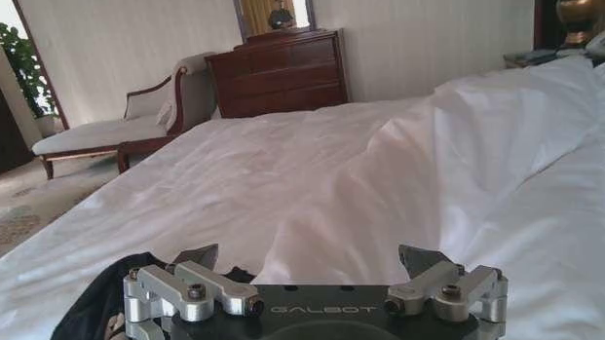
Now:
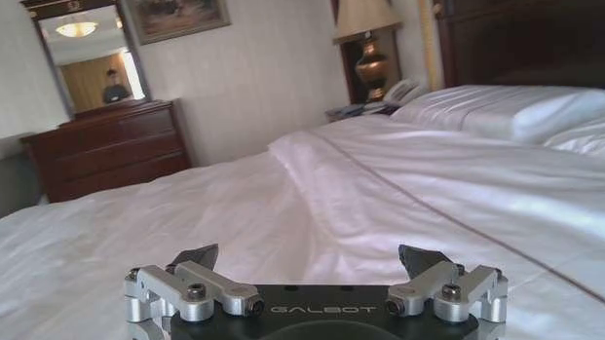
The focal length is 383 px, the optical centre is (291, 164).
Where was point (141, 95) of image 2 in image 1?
[306, 23]
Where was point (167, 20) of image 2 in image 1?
out of view
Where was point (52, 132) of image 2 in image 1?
[228, 54]
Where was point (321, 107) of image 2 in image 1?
[497, 50]
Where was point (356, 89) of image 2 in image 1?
[544, 32]
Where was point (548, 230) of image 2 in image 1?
out of view
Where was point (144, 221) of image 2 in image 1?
[313, 148]
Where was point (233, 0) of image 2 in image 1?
out of view
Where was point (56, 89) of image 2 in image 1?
[234, 13]
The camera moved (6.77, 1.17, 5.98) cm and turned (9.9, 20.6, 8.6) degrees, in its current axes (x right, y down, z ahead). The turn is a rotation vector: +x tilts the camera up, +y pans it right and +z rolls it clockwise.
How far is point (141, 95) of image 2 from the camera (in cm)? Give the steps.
In image 1: (306, 23)
Lens distortion: small
Corrected for the turn = (306, 23) rotated by (-9.9, -20.6, -8.6) degrees = (150, 98)
Shift in x = 150 - 141 = 9 px, too small to triangulate
Depth by eye ~ 331.2 cm
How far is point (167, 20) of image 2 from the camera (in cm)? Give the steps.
In image 1: out of view, so can't triangulate
Depth by eye ~ 325.1 cm
